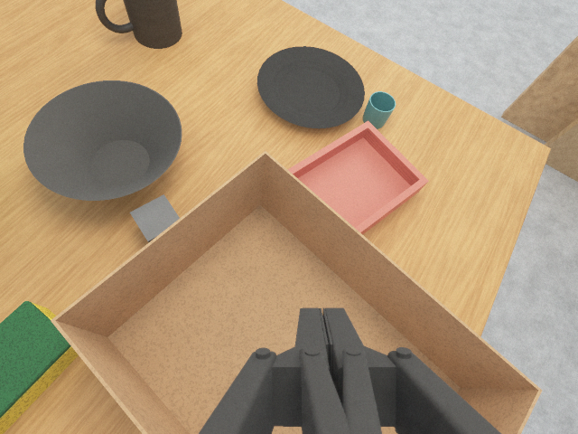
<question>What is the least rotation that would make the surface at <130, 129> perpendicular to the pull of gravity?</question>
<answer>About 48°</answer>
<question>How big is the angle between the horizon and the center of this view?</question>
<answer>About 64°</answer>
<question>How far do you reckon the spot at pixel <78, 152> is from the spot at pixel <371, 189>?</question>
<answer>About 335 mm</answer>
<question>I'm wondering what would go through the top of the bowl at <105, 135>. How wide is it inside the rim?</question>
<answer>About 147 mm</answer>
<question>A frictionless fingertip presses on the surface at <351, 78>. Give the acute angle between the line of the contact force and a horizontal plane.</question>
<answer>About 75°</answer>
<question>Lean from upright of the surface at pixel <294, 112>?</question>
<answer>About 69°</answer>
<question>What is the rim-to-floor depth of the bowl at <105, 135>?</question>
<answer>About 49 mm</answer>
